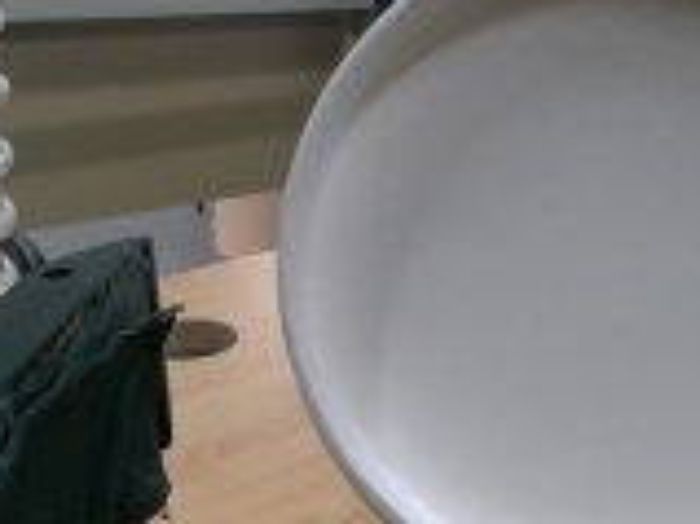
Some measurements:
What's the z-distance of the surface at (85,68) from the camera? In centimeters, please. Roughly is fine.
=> Depth: 168 cm.
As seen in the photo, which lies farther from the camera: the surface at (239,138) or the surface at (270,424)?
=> Looks like the surface at (239,138).
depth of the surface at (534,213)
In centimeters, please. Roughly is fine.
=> 9 cm.
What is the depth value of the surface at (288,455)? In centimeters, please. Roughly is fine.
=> I'd estimate 38 cm.
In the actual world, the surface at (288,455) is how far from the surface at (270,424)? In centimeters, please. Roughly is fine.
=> Looks like 3 cm.
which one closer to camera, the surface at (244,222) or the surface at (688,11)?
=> The surface at (688,11) is in front.
